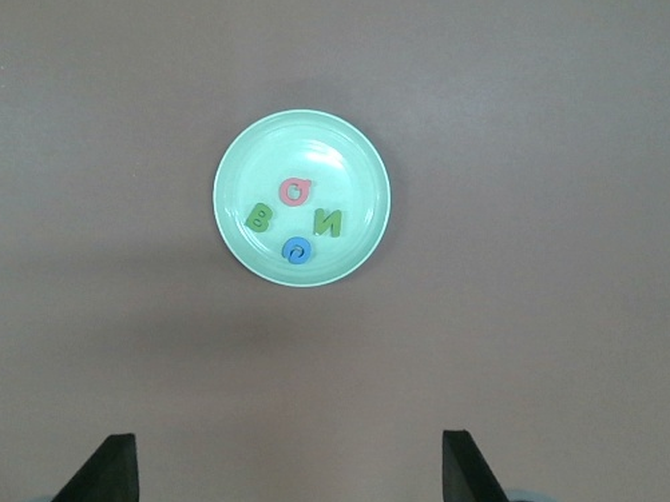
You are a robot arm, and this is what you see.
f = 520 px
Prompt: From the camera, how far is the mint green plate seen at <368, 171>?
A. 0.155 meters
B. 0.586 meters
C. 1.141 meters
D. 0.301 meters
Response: B.

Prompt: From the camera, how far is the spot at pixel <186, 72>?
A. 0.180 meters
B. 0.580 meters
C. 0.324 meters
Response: B.

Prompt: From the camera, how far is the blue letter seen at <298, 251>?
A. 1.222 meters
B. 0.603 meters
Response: B.

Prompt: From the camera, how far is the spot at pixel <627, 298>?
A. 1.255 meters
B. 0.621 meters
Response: B.

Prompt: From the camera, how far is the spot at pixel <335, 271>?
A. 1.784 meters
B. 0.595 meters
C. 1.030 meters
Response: B.

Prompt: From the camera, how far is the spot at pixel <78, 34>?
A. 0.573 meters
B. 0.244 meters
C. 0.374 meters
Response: A.

